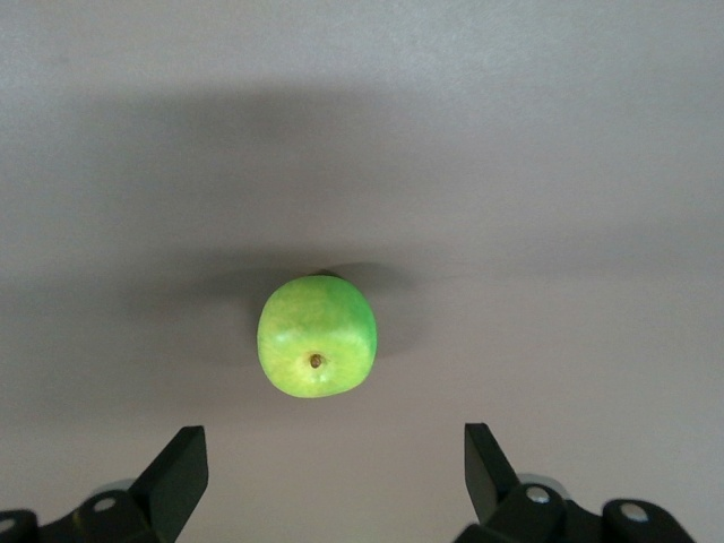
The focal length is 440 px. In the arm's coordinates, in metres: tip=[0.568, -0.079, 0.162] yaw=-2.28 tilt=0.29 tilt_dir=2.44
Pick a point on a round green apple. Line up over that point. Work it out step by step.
Round green apple: at (318, 328)
Where the gripper would land: (345, 281)
Offset right in the picture ≈ -0.015 m
Offset up in the picture ≈ -0.016 m
Picture right, in the arm's axes = (cos(yaw), sin(yaw)) = (cos(-2.28), sin(-2.28)) = (-0.651, -0.759)
Picture up, in the arm's axes = (-sin(yaw), cos(yaw)) = (0.759, -0.651)
Move = offset right × picture right + offset up × picture up = -0.015 × (-0.651, -0.759) + (-0.016) × (0.759, -0.651) = (-0.002, 0.022) m
Target = tip + move = (0.568, -0.079) + (-0.002, 0.022) = (0.566, -0.057) m
Length of the move = √((-0.002)² + 0.022²) = 0.022 m
Already lined up (within 0.02 m)? 0.022 ≥ 0.02, so no
